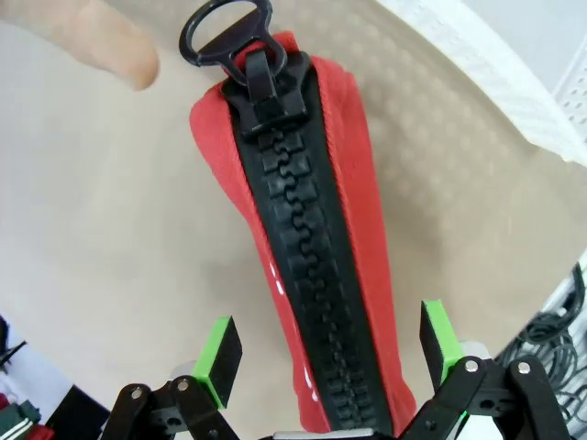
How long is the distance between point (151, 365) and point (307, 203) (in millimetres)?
239

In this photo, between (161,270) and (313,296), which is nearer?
(313,296)

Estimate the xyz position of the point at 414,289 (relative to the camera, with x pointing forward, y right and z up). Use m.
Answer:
(0.212, 0.080, -0.043)

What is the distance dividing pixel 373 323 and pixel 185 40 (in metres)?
0.14

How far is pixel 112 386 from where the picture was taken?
0.27m

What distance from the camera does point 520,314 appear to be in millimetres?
212

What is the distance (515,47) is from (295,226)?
18.6 cm

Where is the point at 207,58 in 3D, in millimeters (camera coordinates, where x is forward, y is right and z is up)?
(112, -33, 63)

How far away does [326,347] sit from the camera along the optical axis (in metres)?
0.11

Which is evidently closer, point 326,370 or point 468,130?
point 326,370

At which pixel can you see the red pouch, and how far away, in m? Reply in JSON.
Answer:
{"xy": [303, 238], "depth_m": 0.102}

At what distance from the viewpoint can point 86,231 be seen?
0.725 feet

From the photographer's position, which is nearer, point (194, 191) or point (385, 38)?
point (385, 38)

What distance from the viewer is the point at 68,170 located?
0.681 ft

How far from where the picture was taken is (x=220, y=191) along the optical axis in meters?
0.20

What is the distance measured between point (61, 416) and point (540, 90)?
1637mm

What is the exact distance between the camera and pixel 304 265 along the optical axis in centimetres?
10.4

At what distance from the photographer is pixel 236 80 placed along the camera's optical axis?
0.11 m
